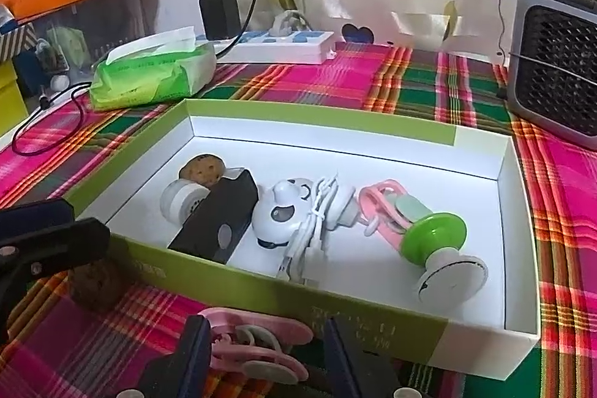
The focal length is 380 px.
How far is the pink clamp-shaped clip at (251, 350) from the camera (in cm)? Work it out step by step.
Actual size ~ 2.6 cm
Opposite edges: (247, 376), (259, 313)
Size in the image = sqrt((259 - 247)**2 + (376 - 313)**2) = 64 px
Depth = focal length * actual size / size in the image = 380 * 2.6 / 64 = 15.4 cm
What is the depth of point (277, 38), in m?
0.44
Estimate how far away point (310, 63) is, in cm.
41.9
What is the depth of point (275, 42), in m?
0.43
